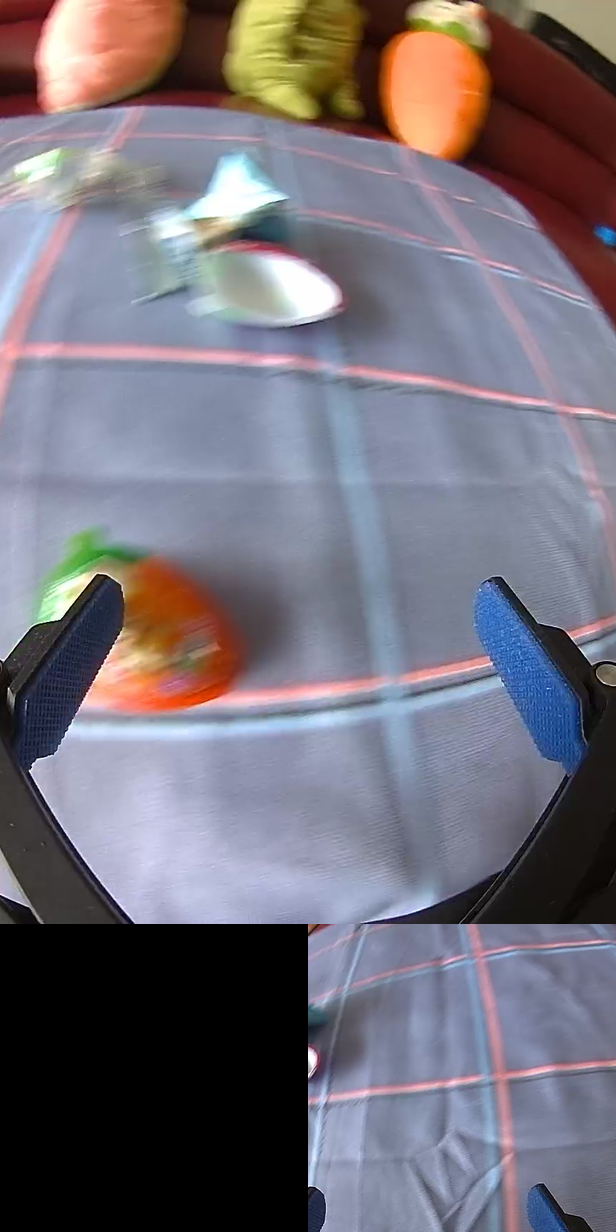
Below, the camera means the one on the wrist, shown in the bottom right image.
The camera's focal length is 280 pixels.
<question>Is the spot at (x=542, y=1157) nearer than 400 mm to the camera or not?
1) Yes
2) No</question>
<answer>1</answer>
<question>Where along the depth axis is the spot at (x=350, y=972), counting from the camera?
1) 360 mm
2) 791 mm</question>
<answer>1</answer>
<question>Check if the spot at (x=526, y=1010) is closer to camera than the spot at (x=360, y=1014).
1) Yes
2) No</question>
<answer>1</answer>
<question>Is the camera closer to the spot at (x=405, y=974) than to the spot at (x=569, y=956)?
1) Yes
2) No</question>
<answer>2</answer>
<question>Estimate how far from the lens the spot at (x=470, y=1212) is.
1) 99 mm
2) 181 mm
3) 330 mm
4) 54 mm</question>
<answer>2</answer>
